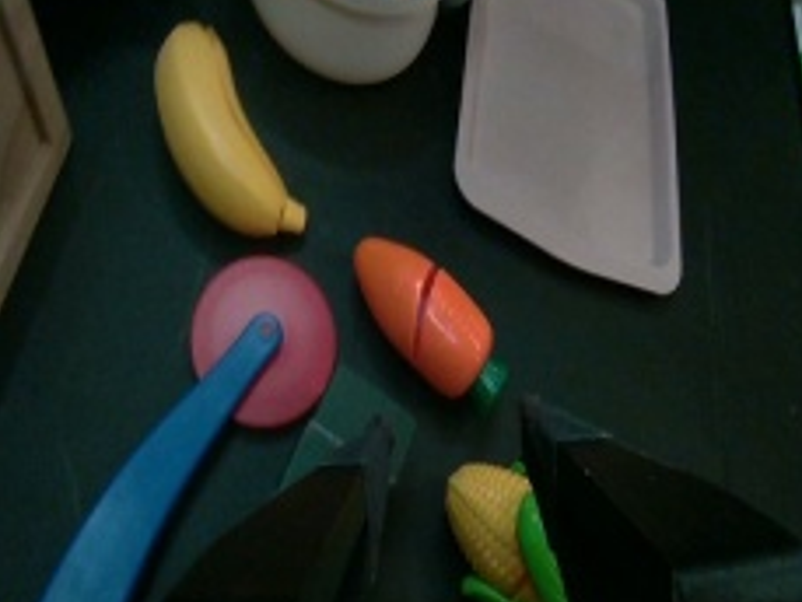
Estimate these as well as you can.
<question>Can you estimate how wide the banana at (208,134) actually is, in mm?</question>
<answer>33 millimetres</answer>
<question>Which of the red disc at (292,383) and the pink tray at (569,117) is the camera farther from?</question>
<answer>the pink tray</answer>
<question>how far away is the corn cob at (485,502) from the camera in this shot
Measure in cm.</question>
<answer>21.3 centimetres</answer>
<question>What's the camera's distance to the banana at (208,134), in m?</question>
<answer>0.222 metres</answer>
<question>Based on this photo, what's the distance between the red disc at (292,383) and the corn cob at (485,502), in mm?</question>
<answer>85 millimetres</answer>
